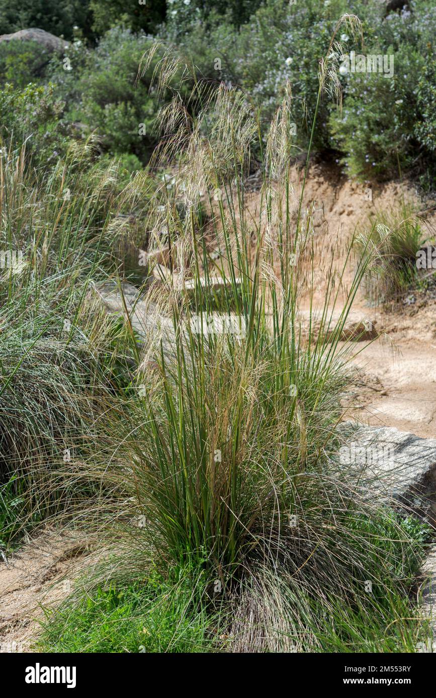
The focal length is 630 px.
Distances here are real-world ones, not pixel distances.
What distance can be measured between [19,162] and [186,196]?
3.05 metres

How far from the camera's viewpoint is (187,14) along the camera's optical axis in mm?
12789

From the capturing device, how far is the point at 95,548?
2814 millimetres

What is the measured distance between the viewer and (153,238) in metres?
2.50

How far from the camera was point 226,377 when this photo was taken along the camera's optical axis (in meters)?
2.59

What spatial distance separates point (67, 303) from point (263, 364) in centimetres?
175

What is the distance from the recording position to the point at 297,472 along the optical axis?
264 centimetres

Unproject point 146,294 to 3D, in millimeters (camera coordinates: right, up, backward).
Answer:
(-294, 227, -2598)

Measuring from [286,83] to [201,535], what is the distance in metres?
2.00

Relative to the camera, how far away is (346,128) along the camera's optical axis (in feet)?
24.7

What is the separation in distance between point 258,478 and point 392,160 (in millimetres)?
5812

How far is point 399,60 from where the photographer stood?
695cm

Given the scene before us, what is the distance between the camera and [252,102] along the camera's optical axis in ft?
9.27

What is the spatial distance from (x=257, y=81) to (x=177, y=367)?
745 cm

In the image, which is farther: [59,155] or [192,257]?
[59,155]

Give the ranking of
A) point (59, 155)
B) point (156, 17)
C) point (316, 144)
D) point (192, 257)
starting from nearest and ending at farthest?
point (192, 257)
point (59, 155)
point (316, 144)
point (156, 17)

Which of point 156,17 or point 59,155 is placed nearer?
point 59,155

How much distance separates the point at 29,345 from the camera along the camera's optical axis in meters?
3.65

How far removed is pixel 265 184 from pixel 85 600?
1949mm

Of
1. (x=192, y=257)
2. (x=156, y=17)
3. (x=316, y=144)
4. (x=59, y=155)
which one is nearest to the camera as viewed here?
(x=192, y=257)

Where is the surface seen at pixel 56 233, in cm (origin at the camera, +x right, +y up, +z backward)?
(-124, 89, -485)

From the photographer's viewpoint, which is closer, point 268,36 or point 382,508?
point 382,508

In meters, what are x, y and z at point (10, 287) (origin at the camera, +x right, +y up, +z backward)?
(-1.28, 0.38, -3.90)
